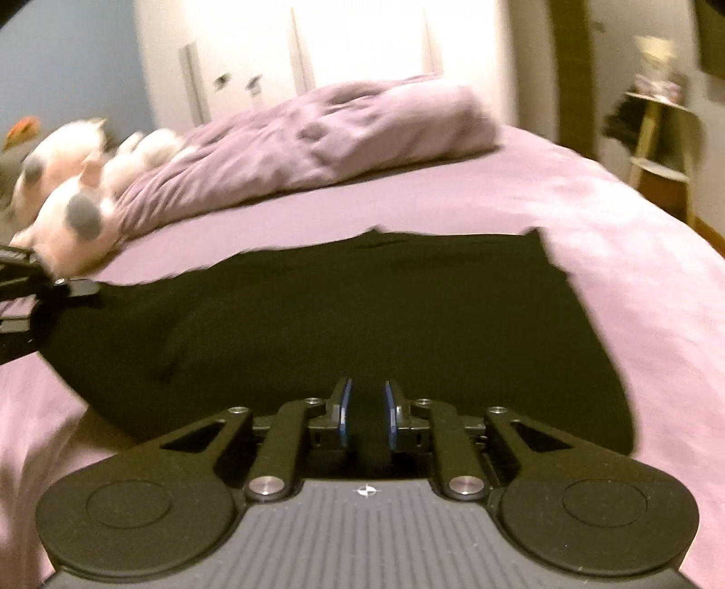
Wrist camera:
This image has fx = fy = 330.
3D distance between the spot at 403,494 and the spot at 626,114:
248 centimeters
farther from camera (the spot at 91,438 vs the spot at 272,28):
the spot at 272,28
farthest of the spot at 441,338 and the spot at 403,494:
the spot at 441,338
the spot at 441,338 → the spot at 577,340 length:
10 centimeters
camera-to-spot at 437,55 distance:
163 centimeters
